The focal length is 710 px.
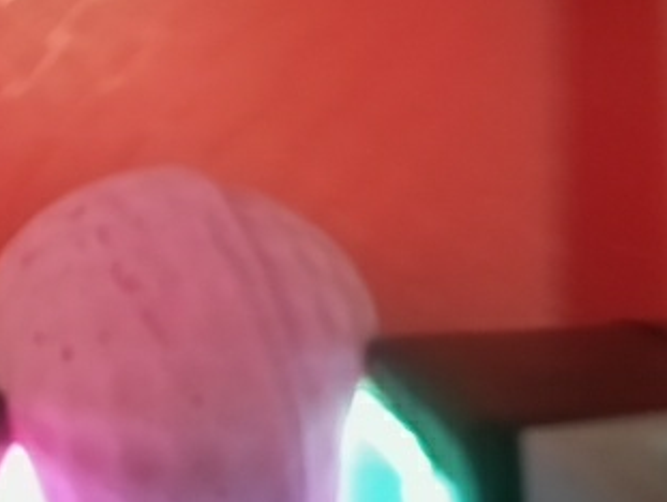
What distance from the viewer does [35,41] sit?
0.083m

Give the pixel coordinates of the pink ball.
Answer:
(172, 404)

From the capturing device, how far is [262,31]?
92 millimetres

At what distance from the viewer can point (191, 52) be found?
0.294ft

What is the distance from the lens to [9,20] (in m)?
0.082

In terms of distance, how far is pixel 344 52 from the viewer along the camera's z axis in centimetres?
9.5

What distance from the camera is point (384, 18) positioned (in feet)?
0.317

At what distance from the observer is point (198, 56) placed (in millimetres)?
90
